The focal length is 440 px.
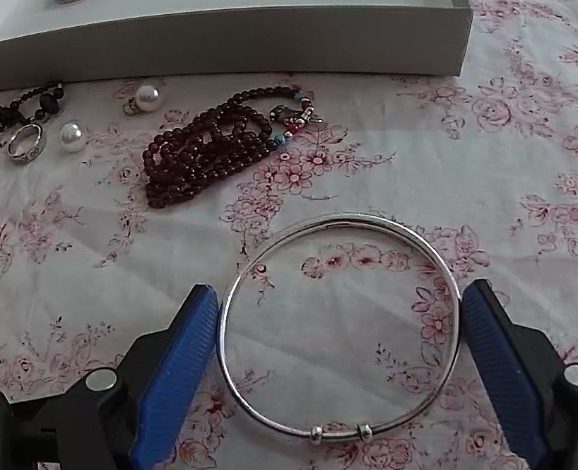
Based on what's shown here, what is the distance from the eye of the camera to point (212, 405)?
0.376ft

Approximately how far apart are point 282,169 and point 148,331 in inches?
2.85

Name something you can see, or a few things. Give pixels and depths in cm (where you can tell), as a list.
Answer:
- dark red bead mala [208,153]: 15.6 cm
- thin silver bangle [229,361]

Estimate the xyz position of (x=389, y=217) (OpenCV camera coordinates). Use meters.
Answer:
(0.033, -0.006, 0.139)

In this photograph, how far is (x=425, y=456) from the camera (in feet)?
0.330

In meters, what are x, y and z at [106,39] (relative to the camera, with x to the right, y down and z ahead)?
(-0.085, -0.084, 0.170)

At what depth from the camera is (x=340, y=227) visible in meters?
0.140

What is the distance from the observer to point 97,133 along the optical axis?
0.177 m

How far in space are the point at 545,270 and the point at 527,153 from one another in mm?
50

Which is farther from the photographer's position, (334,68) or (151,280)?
(334,68)

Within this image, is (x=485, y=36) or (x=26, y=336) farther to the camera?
(x=485, y=36)

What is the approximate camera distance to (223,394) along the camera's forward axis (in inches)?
4.57

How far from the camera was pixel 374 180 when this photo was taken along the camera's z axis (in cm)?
14.7

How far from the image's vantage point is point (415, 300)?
4.88 inches

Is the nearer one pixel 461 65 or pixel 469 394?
pixel 469 394

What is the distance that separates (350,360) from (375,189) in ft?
0.195

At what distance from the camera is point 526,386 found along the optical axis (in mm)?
72

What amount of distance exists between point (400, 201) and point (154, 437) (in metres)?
0.105
